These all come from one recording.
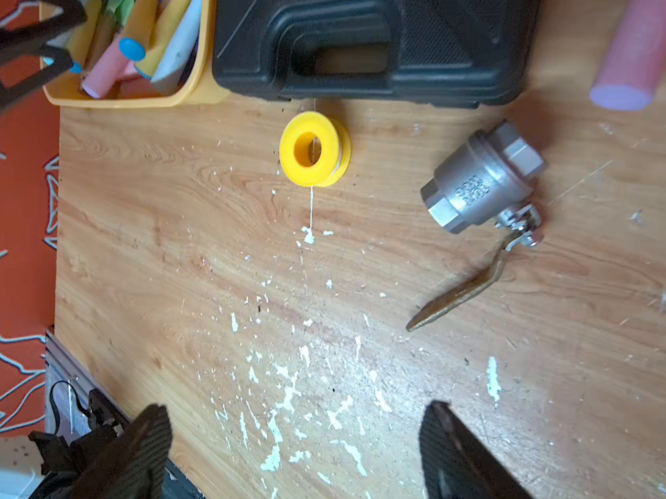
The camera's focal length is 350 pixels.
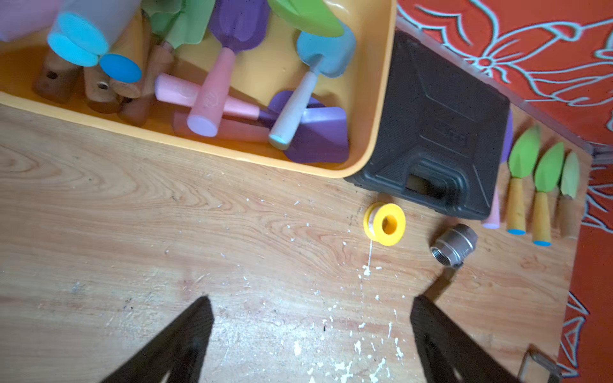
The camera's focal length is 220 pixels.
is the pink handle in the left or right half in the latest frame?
left

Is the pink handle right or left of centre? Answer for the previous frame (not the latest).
right

